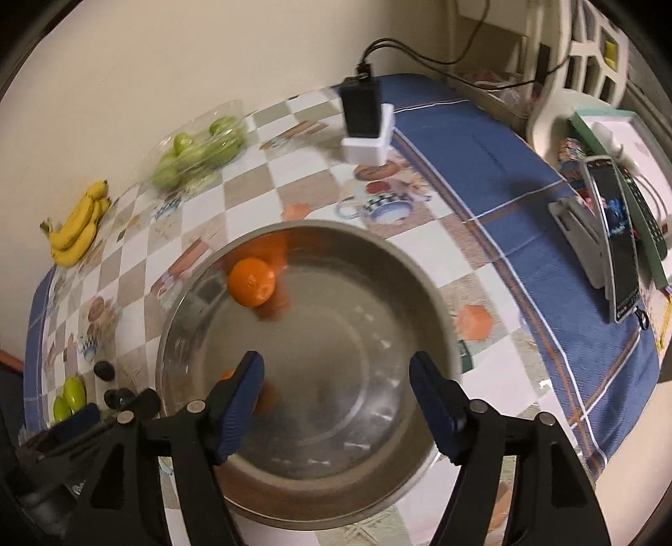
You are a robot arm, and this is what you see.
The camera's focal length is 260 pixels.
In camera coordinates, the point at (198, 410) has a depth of 6.9 cm.
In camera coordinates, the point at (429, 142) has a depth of 27.6 cm.
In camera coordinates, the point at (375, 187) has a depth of 25.4 cm.
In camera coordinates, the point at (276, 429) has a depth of 17.4 cm.
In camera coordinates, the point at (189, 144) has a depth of 33.8 cm.
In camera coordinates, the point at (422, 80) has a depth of 37.3 cm.
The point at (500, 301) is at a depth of 18.2 cm.
